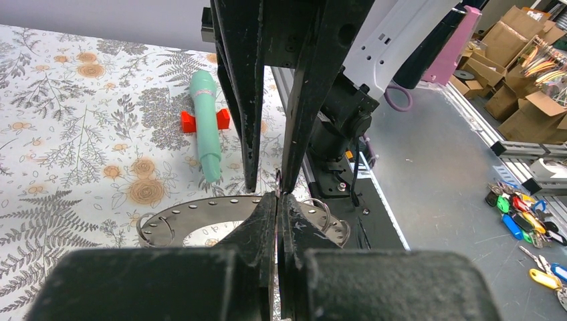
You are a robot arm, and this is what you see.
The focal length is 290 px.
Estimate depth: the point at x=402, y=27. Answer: ~361 millimeters
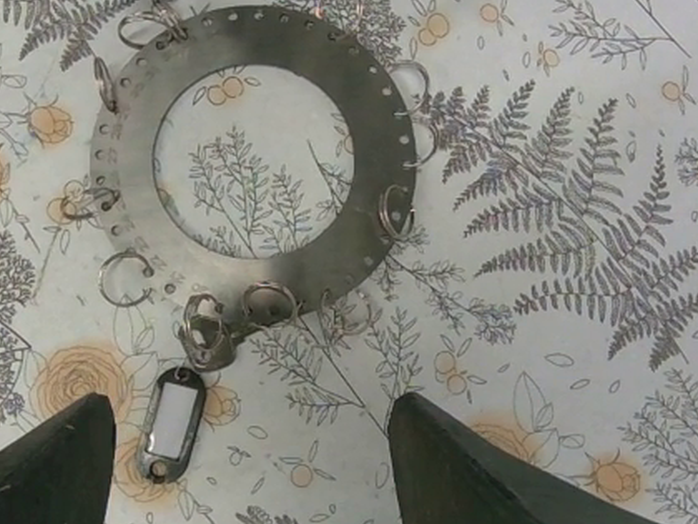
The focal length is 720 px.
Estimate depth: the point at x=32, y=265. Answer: ~292 millimeters
